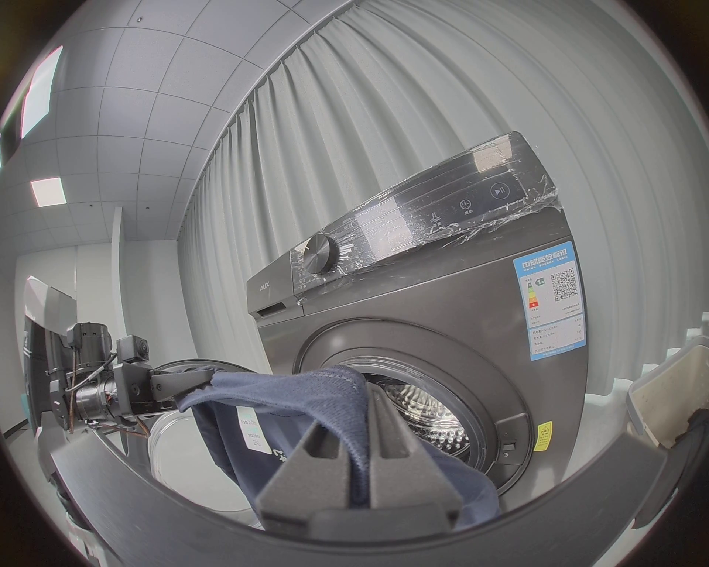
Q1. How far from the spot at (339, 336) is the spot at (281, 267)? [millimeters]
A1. 170 mm

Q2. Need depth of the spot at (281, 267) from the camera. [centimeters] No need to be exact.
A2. 35 cm

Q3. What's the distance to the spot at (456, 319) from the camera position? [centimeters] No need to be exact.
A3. 19 cm

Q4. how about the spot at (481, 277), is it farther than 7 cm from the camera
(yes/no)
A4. Yes

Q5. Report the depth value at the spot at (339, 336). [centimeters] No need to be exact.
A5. 30 cm

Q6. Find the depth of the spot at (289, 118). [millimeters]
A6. 1031 mm

